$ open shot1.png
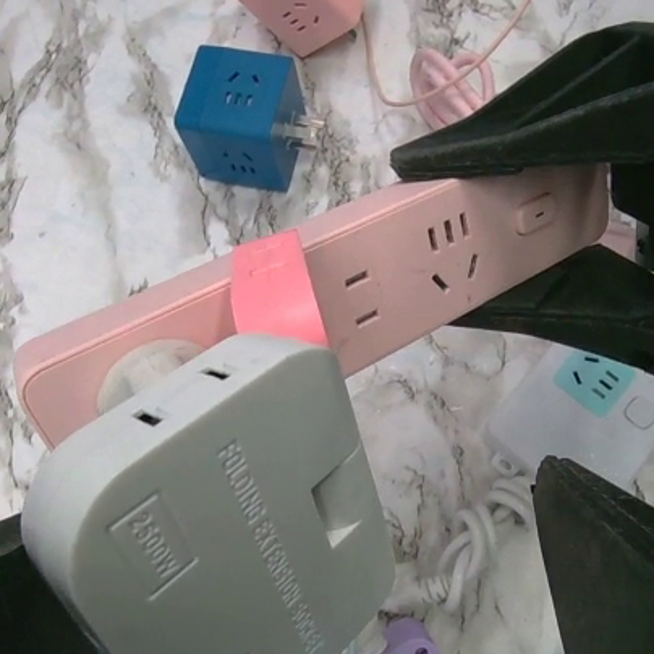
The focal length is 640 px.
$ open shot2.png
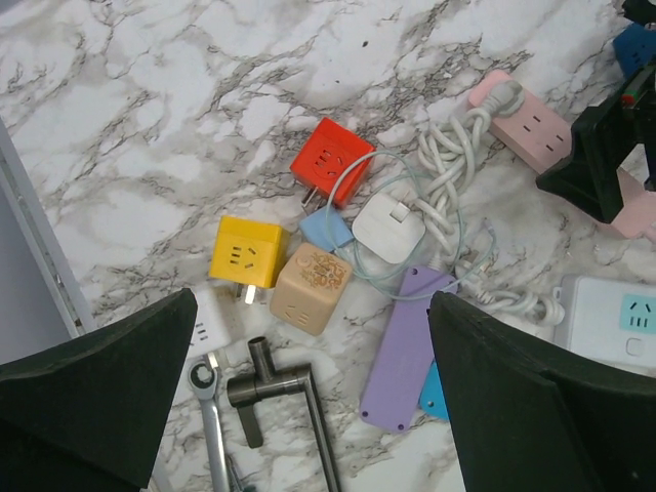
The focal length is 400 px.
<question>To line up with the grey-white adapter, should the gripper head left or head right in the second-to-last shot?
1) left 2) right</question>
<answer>1</answer>
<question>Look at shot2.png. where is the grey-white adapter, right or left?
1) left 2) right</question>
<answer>2</answer>
